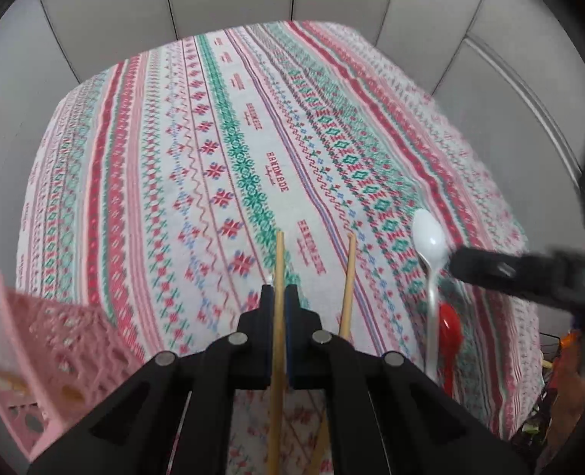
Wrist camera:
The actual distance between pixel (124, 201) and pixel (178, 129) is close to 9 cm.
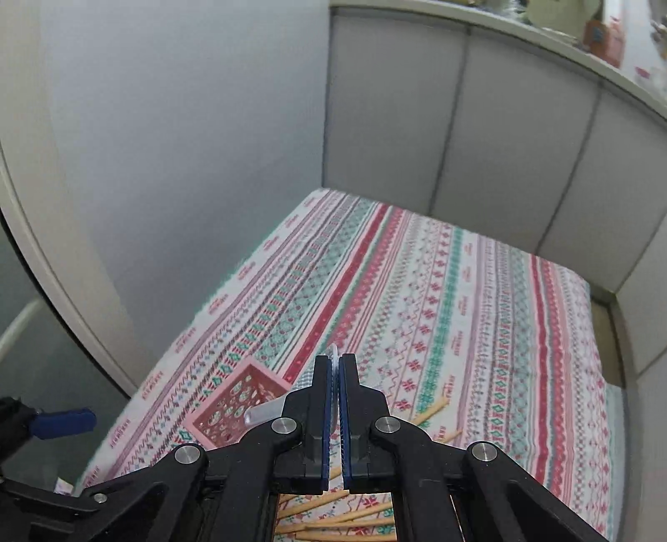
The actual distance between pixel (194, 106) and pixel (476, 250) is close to 57 cm.
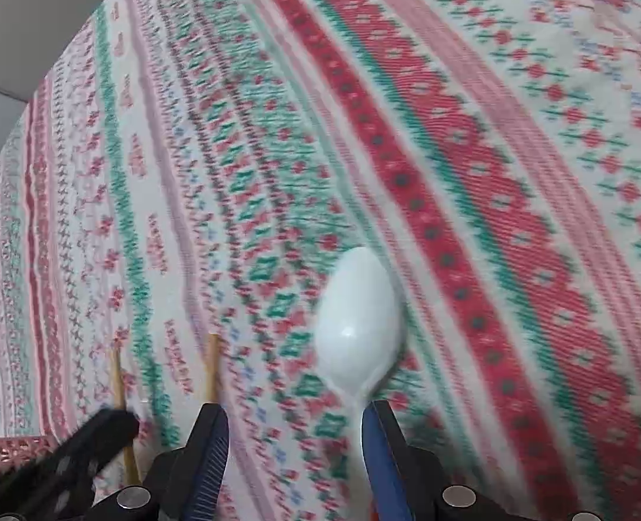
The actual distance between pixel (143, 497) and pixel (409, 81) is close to 16 cm.
